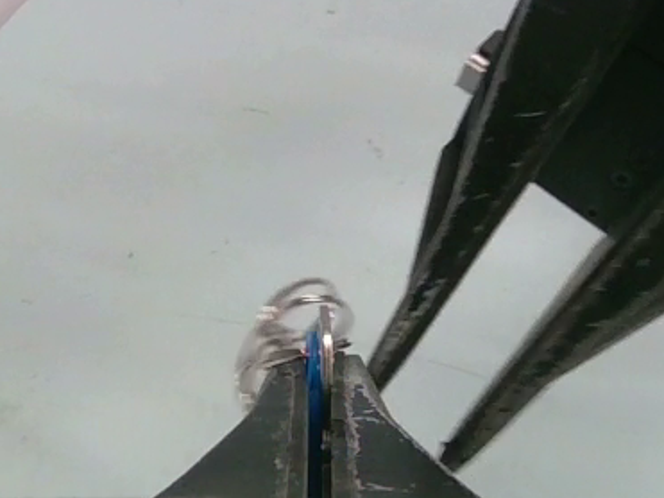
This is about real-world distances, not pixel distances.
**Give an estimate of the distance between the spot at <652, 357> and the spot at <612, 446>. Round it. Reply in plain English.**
The direct distance between the spot at <652, 357> and the spot at <612, 446> works out to 7 cm.

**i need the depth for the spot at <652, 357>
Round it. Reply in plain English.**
Measured from the camera, the spot at <652, 357> is 48 cm away.

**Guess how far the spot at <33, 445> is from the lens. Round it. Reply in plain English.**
Seen from the camera, the spot at <33, 445> lies at a depth of 49 cm.

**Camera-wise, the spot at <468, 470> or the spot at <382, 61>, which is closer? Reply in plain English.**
Checking the spot at <468, 470> against the spot at <382, 61>, the one with less depth is the spot at <468, 470>.

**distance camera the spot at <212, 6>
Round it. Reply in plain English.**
Looking through the camera, the spot at <212, 6> is about 76 cm away.

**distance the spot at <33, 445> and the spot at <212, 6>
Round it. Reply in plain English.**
Measured in 3D, the distance from the spot at <33, 445> to the spot at <212, 6> is 46 cm.

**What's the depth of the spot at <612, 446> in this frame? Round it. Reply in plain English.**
From the lens, the spot at <612, 446> is about 44 cm away.

